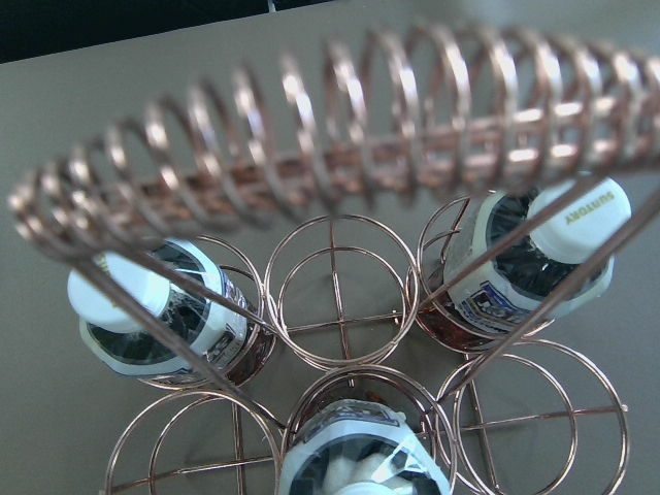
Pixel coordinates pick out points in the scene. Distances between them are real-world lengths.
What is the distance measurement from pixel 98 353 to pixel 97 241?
0.130 m

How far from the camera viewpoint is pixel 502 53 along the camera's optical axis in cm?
10.6

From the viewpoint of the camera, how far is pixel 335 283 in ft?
1.251

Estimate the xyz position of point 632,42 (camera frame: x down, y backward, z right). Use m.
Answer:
(-0.198, -0.455, 0.289)

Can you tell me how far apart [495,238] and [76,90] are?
16.69 inches

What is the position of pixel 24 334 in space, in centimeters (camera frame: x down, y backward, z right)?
(6.6, -37.5, -24.0)

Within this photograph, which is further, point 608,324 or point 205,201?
point 608,324

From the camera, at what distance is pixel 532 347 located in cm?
36.4

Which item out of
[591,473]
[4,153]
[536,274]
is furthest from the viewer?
[4,153]

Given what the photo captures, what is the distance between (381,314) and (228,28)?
32.0 cm

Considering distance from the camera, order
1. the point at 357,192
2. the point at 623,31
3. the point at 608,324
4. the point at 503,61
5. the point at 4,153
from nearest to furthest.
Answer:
1. the point at 357,192
2. the point at 503,61
3. the point at 608,324
4. the point at 4,153
5. the point at 623,31

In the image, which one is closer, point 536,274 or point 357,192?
point 357,192

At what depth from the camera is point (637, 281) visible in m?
0.379

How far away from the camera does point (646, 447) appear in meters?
0.338

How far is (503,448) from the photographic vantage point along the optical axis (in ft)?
1.115

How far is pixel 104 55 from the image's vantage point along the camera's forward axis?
0.466 m

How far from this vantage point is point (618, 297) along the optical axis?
1.230ft

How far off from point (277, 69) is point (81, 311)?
35.4 cm

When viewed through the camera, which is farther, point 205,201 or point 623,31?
point 623,31

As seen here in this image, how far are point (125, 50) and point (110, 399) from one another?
32.8cm

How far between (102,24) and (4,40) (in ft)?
0.336

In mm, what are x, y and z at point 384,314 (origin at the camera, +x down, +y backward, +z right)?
(50, -375, 42)

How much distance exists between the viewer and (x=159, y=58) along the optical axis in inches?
18.22
